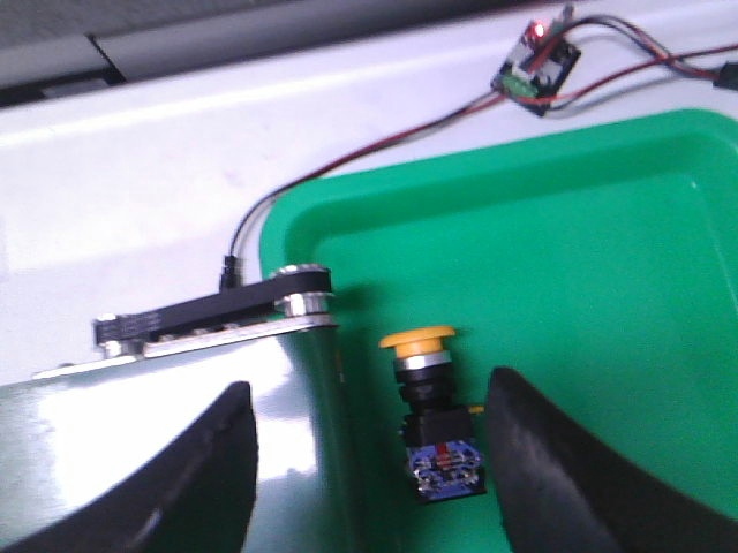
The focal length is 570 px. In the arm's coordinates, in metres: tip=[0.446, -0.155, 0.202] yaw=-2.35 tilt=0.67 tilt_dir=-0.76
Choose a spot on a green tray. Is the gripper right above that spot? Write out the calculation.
Green tray: pixel (574, 252)
Spot straight below the gripper: (384, 434)
Gap right in the image ≈ 0.104 m
Gap up in the image ≈ 0.091 m
Image right, in the arm's axes = (cos(yaw), sin(yaw)) = (cos(-2.35), sin(-2.35)) = (-0.703, -0.711)
Image up, in the arm's axes = (-sin(yaw), cos(yaw)) = (0.711, -0.703)
Move = gap right * image right + gap up * image up = 0.104 * (-0.703, -0.711) + 0.091 * (0.711, -0.703) = (-0.008, -0.138) m
New position = tip + move = (0.446, -0.155) + (-0.008, -0.138) = (0.438, -0.293) m
Distance to move = sqrt((-0.008)^2 + (-0.138)^2) = 0.138 m
Lined up (within 0.02 m)? 0.138 >= 0.02, so no
